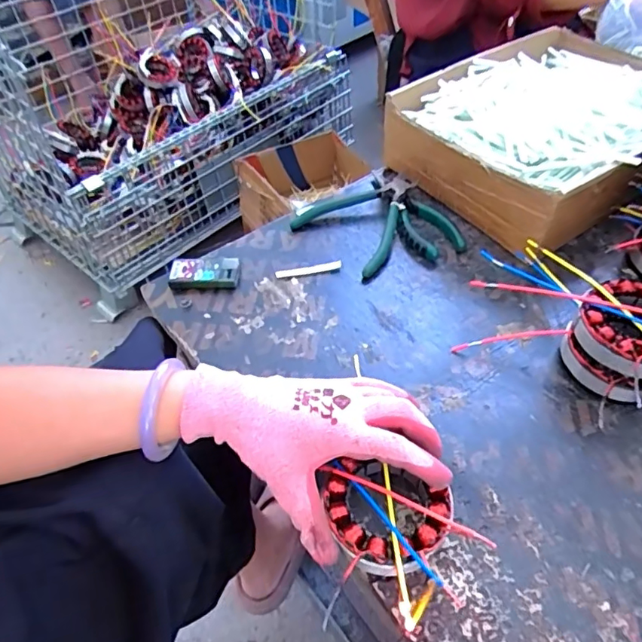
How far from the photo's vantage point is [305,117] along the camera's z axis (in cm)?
138.8

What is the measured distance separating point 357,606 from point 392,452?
464mm

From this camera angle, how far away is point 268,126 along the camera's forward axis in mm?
1303

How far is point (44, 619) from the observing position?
377 mm

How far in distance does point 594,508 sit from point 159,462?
31.2cm

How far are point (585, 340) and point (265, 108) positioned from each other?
1.063m

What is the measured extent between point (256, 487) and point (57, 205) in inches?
32.59

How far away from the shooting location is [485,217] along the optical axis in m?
0.563

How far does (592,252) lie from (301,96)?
98.8 centimetres

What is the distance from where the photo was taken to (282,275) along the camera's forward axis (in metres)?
0.542

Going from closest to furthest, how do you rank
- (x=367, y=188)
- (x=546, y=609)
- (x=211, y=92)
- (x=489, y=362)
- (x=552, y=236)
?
(x=546, y=609) → (x=489, y=362) → (x=552, y=236) → (x=367, y=188) → (x=211, y=92)

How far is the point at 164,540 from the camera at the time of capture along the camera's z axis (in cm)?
40.4

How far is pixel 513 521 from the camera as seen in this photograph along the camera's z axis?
379mm

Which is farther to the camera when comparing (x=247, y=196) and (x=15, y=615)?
(x=247, y=196)

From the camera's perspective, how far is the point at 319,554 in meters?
0.348

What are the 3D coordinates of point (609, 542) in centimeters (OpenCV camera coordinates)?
(19.9, 15.3, 36.6)

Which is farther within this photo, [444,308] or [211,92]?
[211,92]

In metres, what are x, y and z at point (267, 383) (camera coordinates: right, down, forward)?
(-0.037, 0.044, 0.374)

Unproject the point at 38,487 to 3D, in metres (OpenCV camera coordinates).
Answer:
(-0.192, 0.113, 0.368)

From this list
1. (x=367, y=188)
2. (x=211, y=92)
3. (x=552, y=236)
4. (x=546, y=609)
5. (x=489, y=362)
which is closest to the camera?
(x=546, y=609)

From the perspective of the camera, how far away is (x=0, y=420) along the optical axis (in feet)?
1.146

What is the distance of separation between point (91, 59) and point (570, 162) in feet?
5.167
